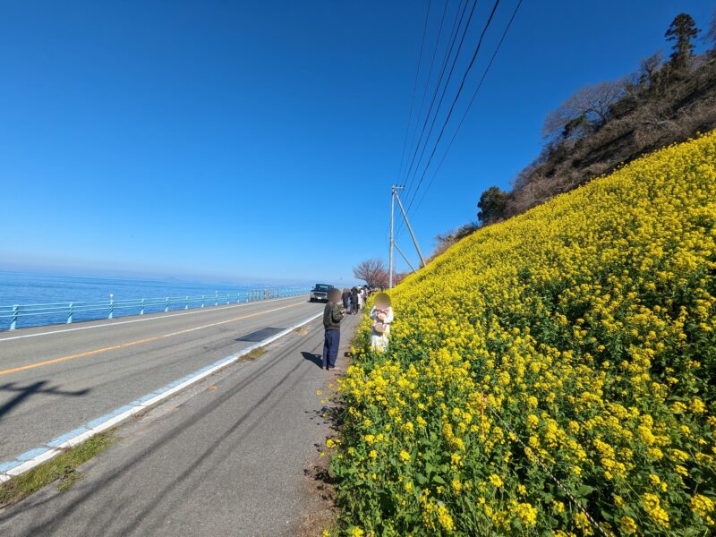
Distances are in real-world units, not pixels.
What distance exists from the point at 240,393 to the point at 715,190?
34.7 ft

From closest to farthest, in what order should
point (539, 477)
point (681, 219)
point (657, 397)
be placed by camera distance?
point (539, 477) < point (657, 397) < point (681, 219)

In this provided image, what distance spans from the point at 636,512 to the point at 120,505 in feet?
12.7

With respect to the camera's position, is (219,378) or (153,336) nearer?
(219,378)

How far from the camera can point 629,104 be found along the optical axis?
21375 mm

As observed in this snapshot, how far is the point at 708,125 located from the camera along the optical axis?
479 inches

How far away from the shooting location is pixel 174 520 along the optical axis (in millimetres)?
2426

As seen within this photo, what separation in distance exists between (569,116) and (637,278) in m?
28.4

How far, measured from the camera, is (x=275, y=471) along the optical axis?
310 centimetres

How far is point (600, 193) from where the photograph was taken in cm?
1070

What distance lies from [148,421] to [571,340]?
6.30 metres

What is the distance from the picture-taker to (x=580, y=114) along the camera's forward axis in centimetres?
2462

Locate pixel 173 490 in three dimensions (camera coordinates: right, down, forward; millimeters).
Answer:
(-1744, 2091, 2766)

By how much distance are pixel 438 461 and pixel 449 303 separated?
5294 millimetres

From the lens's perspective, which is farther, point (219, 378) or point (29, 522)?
point (219, 378)

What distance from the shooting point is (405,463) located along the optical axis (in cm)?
245

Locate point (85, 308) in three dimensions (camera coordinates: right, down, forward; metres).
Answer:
(-13.12, 1.92, 14.11)

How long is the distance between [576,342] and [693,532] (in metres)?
3.28

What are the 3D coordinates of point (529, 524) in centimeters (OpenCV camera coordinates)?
(98, 147, 168)

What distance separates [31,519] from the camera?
237 cm

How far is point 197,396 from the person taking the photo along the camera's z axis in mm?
5102

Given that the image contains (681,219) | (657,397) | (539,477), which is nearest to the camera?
(539,477)

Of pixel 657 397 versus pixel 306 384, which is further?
pixel 306 384
